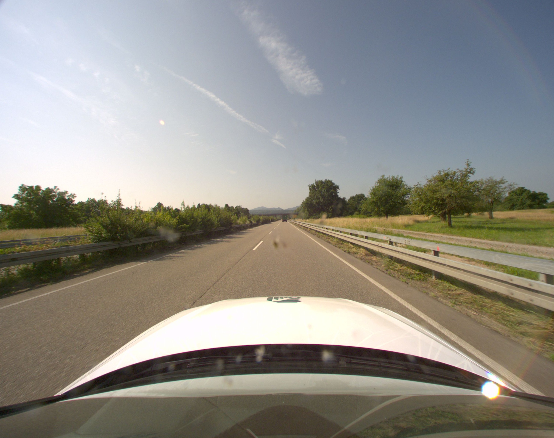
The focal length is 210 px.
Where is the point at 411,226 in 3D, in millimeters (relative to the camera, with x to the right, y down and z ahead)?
(14437, 928, 22932)

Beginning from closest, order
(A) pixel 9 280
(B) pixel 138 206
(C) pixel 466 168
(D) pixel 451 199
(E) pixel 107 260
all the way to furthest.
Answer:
(A) pixel 9 280, (E) pixel 107 260, (B) pixel 138 206, (D) pixel 451 199, (C) pixel 466 168

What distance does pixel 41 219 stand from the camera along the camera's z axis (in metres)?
38.0

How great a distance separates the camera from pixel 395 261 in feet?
21.5

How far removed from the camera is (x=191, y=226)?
14960 millimetres

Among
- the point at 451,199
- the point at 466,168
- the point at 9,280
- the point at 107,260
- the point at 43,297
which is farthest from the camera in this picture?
the point at 466,168

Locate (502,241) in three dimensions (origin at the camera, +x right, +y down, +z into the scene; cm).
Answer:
(1167, 123, 1092)

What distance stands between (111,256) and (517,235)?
22.0m

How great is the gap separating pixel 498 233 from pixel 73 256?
2238cm

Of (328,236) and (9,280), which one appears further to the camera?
(328,236)

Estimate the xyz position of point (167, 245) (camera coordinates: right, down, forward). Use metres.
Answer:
(-6.86, 1.65, 12.57)

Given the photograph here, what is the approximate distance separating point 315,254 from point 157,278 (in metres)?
5.84

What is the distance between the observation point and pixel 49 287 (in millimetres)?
5045

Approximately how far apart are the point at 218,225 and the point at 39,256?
15.9 m

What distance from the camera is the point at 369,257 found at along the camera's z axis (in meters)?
8.27

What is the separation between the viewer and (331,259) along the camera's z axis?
25.8 feet

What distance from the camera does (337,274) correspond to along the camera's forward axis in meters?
5.84

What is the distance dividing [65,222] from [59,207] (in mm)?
3073

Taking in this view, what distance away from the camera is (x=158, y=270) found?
6.61 metres

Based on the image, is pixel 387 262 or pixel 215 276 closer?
pixel 215 276

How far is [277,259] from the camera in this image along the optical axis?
795cm

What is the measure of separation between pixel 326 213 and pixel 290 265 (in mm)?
75001

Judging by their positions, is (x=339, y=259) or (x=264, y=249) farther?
(x=264, y=249)
